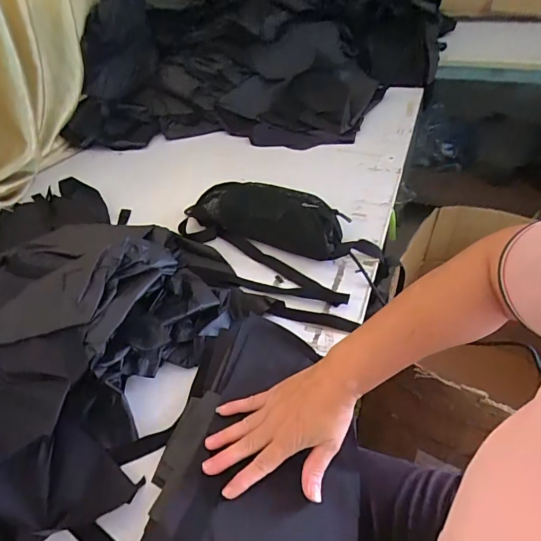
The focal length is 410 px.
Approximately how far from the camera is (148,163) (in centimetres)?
105.8

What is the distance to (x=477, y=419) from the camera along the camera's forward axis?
783mm

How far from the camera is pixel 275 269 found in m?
0.683

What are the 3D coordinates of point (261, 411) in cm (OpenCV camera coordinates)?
(-1.0, 15.5, 44.9)

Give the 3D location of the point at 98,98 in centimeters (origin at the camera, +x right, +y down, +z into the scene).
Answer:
(-44.3, -44.1, 105.1)

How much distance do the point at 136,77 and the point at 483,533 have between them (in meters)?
1.104

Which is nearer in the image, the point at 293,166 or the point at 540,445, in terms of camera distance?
the point at 540,445

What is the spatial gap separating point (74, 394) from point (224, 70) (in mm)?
908

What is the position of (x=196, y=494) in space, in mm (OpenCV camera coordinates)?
(-73, 223, 408)

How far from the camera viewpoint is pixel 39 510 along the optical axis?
0.405m

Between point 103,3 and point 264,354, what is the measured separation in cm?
95.2

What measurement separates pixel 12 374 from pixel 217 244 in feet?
1.228

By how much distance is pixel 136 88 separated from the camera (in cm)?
102.7

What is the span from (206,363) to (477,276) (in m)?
0.347

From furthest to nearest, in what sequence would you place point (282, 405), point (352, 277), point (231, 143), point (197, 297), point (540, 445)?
1. point (231, 143)
2. point (352, 277)
3. point (197, 297)
4. point (282, 405)
5. point (540, 445)

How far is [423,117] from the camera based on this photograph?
64.40 inches

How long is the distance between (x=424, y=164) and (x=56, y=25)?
1.434 metres

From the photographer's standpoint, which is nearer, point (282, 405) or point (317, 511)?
point (317, 511)

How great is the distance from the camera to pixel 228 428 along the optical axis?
1.469ft

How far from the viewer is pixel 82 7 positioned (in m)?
0.930

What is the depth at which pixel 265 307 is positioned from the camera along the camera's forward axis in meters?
0.587

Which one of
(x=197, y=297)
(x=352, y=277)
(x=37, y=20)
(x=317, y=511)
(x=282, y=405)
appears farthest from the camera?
(x=37, y=20)

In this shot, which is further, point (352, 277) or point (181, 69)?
point (181, 69)
